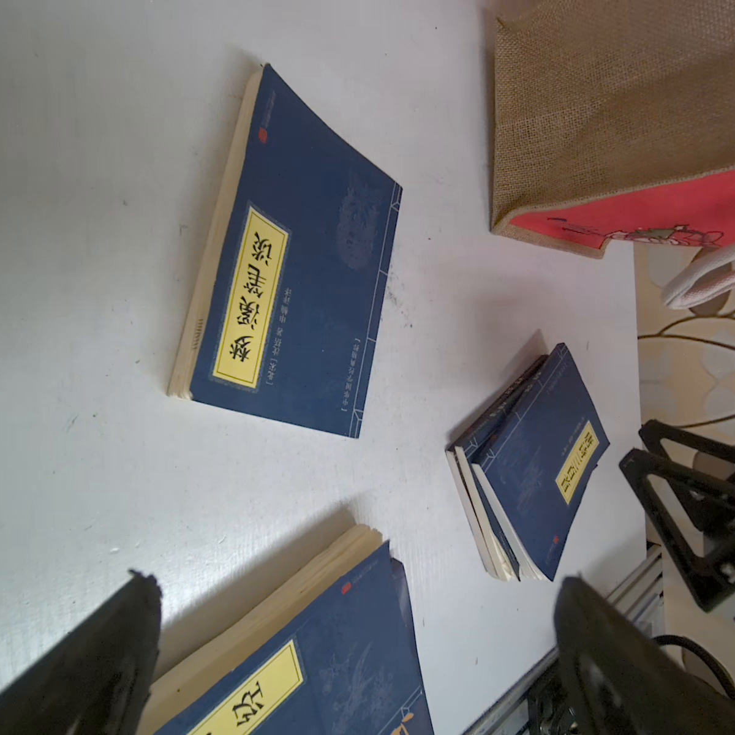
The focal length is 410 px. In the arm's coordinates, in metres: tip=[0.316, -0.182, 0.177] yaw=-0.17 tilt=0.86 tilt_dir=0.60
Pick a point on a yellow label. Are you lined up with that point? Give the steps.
Yellow label: pixel (264, 241)
Where the gripper would land if it went straight down: (166, 489)
Offset right in the picture ~ 0.042 m
Offset up in the picture ~ 0.132 m
Picture right, in the arm's axes = (cos(yaw), sin(yaw)) = (cos(-0.17), sin(-0.17)) = (0.986, -0.169)
Picture up, in the arm's axes = (-sin(yaw), cos(yaw)) = (0.169, 0.986)
Move = offset right * picture right + offset up * picture up = 0.042 * (0.986, -0.169) + 0.132 * (0.169, 0.986) = (0.064, 0.123) m
New position = tip + move = (0.316, -0.182) + (0.064, 0.123) = (0.380, -0.059) m
Length of the move = sqrt(0.064**2 + 0.123**2) = 0.139 m
Lined up (within 0.02 m)? 0.139 >= 0.02, so no
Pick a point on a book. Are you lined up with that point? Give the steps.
Book: pixel (276, 348)
Where the gripper would land if it went straight down: (166, 489)
Offset right in the picture ~ 0.053 m
Offset up in the picture ~ 0.074 m
Picture right, in the arm's axes = (cos(yaw), sin(yaw)) = (cos(-0.17), sin(-0.17)) = (0.986, -0.169)
Picture up, in the arm's axes = (-sin(yaw), cos(yaw)) = (0.169, 0.986)
Move = offset right * picture right + offset up * picture up = 0.053 * (0.986, -0.169) + 0.074 * (0.169, 0.986) = (0.065, 0.064) m
New position = tip + move = (0.316, -0.182) + (0.065, 0.064) = (0.381, -0.118) m
Length of the move = sqrt(0.065**2 + 0.064**2) = 0.091 m
Lined up (within 0.02 m)? 0.091 >= 0.02, so no
